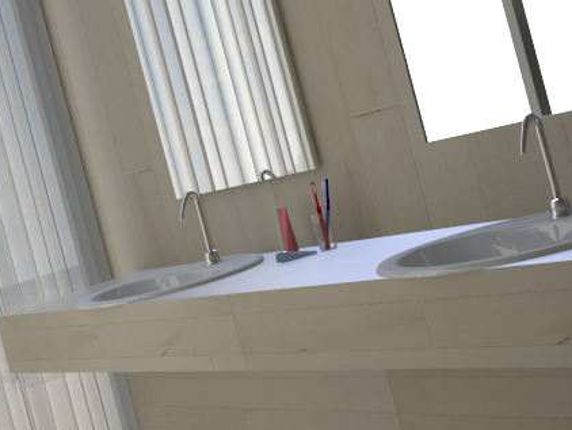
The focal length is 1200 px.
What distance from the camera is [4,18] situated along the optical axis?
386cm

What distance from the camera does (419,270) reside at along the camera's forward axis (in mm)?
2196

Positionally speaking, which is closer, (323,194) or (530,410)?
(530,410)

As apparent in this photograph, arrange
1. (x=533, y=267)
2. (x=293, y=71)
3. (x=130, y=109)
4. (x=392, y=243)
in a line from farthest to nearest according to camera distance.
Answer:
(x=130, y=109) → (x=293, y=71) → (x=392, y=243) → (x=533, y=267)

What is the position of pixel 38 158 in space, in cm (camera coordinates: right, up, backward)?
(-80, 18, -383)

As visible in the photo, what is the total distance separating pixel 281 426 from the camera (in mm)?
3331

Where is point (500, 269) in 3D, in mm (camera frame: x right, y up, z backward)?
(363, -91, -2074)

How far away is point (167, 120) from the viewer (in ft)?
11.8

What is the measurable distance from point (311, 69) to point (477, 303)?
113 cm

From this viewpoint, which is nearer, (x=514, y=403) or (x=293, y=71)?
(x=514, y=403)

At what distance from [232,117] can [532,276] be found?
148cm

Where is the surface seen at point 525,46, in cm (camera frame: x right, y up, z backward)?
(51, 36, -258)

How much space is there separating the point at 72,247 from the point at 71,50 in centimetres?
66

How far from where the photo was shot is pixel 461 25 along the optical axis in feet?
8.85

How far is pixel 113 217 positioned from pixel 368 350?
1.79 m

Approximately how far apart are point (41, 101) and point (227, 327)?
4.77 feet

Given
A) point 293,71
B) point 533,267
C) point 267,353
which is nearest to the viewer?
point 533,267

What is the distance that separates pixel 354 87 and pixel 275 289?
2.22 ft

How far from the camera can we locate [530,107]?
8.58 ft

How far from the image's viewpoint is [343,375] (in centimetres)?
308

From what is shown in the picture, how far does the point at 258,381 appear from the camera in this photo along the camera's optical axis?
3363 millimetres

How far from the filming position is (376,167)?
3005mm

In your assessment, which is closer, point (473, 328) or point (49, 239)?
point (473, 328)
